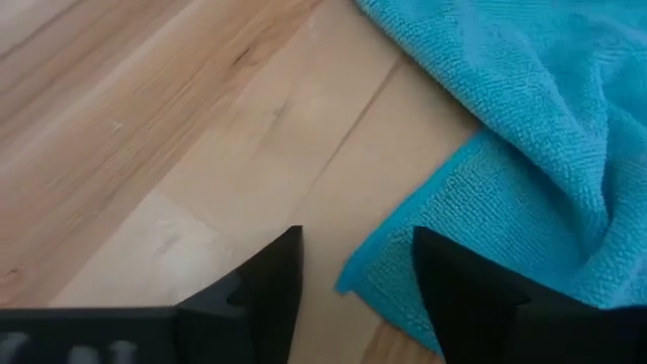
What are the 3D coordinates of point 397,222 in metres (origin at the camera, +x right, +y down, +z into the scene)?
(0.022, 0.012, 0.103)

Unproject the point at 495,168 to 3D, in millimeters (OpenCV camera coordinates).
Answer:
(56, -6, 108)

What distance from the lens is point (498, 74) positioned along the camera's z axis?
10.5 cm

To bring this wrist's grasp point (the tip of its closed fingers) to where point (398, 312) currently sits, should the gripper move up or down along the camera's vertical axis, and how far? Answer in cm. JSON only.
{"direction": "down", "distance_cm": 1.8}

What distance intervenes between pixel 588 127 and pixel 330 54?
0.299 ft

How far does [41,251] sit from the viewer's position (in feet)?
0.299

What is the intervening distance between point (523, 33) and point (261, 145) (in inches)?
3.98

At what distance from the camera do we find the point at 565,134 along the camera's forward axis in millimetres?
99

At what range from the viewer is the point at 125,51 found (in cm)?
11.4

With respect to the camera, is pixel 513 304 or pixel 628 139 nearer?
pixel 513 304

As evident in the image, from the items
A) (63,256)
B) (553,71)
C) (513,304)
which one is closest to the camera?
(513,304)

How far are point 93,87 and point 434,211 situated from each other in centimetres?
11.9

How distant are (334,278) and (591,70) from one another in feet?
0.365

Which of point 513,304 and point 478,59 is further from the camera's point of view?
point 478,59

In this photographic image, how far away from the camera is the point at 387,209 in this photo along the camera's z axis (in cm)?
10.6

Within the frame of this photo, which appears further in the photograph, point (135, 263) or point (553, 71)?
point (553, 71)

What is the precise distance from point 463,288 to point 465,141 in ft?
0.195

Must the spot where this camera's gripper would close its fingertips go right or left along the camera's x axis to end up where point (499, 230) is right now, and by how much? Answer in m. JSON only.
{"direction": "right", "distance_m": 0.044}

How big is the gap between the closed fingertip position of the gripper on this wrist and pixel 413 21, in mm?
78

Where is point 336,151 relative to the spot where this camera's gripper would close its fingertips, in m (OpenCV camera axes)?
(-0.007, -0.031, 0.004)

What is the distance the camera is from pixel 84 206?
96 mm

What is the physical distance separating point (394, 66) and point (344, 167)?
0.048m

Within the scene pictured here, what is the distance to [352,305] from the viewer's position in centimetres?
9.6

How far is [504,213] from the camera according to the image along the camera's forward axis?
0.340 ft

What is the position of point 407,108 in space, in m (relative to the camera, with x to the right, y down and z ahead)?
(0.030, -0.028, 0.120)

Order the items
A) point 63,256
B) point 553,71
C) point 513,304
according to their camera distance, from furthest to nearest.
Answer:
1. point 553,71
2. point 63,256
3. point 513,304

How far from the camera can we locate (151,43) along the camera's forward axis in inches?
4.58
